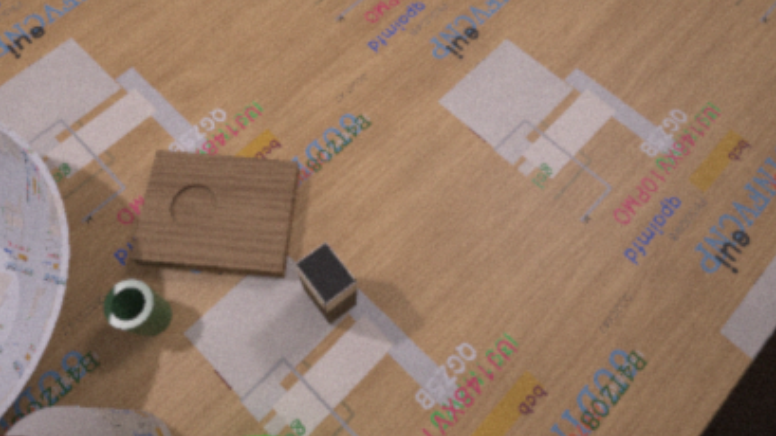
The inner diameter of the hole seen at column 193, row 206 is 3 cm.
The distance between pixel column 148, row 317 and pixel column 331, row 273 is 12 cm.
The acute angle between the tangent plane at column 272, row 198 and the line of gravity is 90 degrees.
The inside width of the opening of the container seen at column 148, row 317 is 2 cm.
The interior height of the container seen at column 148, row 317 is 4 cm.
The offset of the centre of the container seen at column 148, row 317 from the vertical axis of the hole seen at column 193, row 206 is 8 cm.
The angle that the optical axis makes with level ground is 69 degrees.
